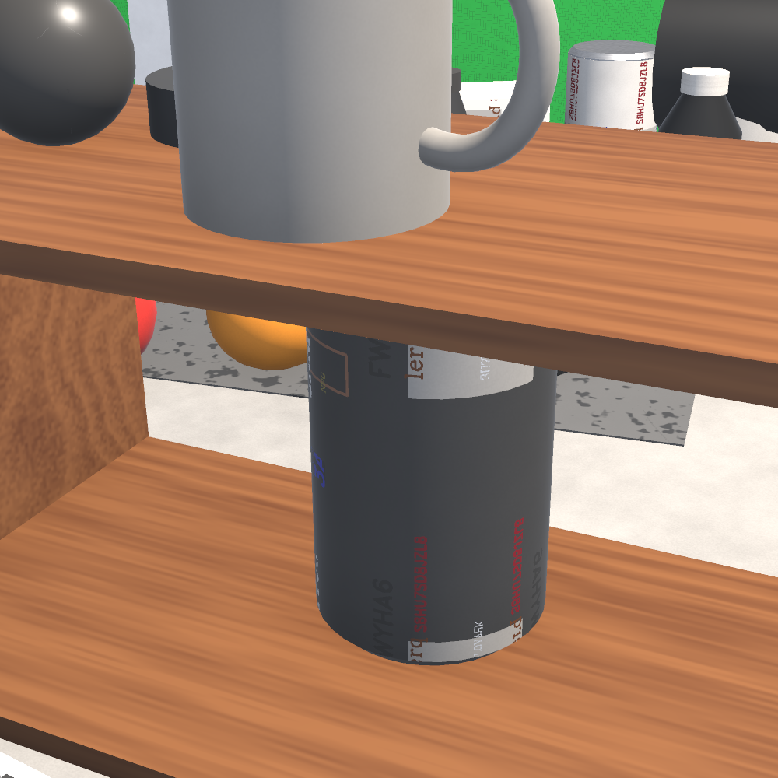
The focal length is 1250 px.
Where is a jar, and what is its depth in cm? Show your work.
Position in the image: (428, 496)
Opposite edges: (312, 493), (549, 505)
Size in the image = sqrt((549 - 312)**2 + (505 - 493)**2) = 237 px
True size ~ 8.2 cm
Depth = focal length * true size / size in the image = 1250 * 8.2 / 237 = 43.2 cm
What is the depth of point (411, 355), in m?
0.38
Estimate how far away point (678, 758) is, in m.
0.39
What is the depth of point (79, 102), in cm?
40.2
